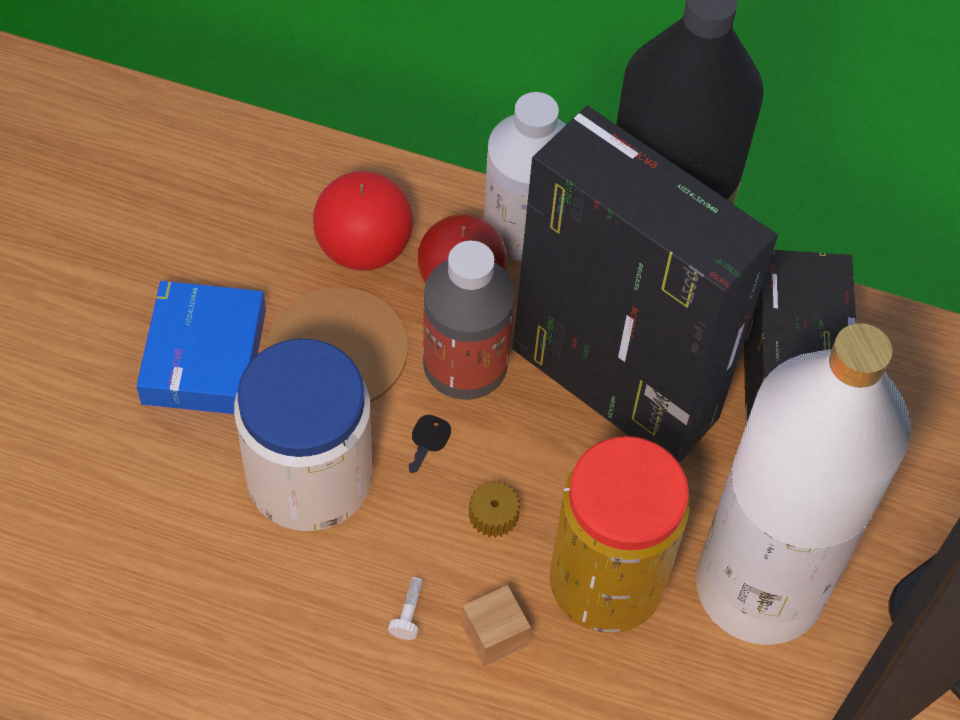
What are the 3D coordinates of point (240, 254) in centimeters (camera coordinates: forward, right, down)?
(131.2, -17.7, -7.8)

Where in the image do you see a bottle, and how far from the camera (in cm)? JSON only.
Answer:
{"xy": [803, 487], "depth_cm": 97.9}

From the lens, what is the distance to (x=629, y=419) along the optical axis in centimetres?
122.8

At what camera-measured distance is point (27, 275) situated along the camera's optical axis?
4.254 ft

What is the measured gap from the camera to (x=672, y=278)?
1.06 metres

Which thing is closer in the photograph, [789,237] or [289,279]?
[289,279]

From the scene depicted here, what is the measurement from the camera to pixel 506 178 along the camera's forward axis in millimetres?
1239

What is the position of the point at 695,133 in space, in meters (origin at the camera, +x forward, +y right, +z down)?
(1.085, 0.132, -0.139)

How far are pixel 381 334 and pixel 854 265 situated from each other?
1225 mm

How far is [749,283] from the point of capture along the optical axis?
1.07m

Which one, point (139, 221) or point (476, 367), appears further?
point (139, 221)

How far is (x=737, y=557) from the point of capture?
1.09 metres

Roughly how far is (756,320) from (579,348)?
130 mm

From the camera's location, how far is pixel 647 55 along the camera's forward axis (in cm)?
109.2

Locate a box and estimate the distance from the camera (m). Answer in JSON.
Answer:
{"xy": [199, 346], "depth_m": 1.239}

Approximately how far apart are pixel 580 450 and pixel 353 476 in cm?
17.4

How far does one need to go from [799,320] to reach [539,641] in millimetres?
281

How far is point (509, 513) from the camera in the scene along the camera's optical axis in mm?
1194

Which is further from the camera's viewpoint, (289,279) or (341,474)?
(289,279)
